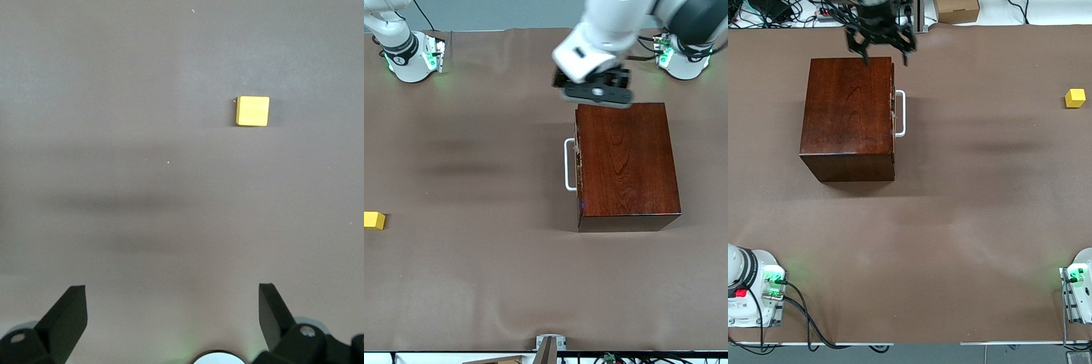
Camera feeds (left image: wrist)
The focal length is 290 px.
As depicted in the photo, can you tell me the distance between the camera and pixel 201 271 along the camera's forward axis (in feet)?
2.112

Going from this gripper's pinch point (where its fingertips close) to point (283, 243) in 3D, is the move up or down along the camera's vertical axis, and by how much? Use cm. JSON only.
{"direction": "down", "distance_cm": 6.9}

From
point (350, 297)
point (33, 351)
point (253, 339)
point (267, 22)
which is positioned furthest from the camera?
point (253, 339)

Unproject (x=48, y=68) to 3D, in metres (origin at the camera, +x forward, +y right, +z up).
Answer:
(0.560, -0.252, 0.214)

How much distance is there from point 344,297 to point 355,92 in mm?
437

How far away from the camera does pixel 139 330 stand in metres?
0.699

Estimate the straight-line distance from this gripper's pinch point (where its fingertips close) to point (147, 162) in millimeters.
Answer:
443

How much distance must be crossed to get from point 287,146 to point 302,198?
0.363ft

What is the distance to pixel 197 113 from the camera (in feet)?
1.834

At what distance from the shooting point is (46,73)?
562 mm

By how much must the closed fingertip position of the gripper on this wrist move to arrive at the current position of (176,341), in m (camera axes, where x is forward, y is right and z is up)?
(0.535, -0.008, -0.323)

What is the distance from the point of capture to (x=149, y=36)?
0.530 meters

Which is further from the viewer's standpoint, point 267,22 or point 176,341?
point 176,341

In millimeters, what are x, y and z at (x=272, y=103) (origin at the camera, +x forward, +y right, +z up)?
(544, 170, 147)

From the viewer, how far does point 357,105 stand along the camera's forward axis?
1.742ft

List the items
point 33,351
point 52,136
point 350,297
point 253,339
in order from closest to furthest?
1. point 33,351
2. point 52,136
3. point 350,297
4. point 253,339

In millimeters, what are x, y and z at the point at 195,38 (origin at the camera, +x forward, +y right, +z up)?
(525, 24, 257)

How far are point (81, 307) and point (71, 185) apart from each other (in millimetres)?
506

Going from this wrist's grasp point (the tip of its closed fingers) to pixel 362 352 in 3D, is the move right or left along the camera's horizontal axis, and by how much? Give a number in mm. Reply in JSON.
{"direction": "right", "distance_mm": 62}

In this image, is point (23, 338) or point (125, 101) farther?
point (125, 101)

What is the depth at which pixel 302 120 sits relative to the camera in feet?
1.795

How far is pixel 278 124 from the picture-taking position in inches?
21.73

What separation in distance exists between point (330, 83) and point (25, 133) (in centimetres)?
59.6

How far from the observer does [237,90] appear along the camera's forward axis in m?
0.543

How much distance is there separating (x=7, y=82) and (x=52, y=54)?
0.353ft

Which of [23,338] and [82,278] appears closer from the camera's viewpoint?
[23,338]

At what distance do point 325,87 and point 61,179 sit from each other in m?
0.546
